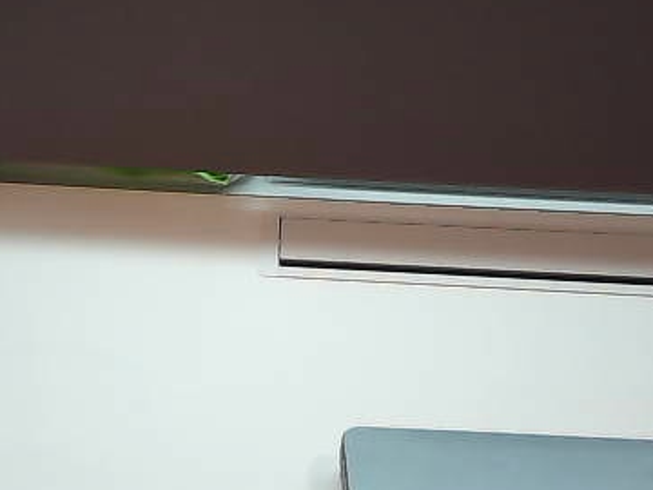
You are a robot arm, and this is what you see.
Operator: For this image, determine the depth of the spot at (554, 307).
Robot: 54.4 cm
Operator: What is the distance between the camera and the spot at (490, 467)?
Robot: 35.5 cm
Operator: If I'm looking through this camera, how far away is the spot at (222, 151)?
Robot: 66.9 cm
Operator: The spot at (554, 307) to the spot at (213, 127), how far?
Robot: 29.7 cm
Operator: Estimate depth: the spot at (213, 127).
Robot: 66.0 cm
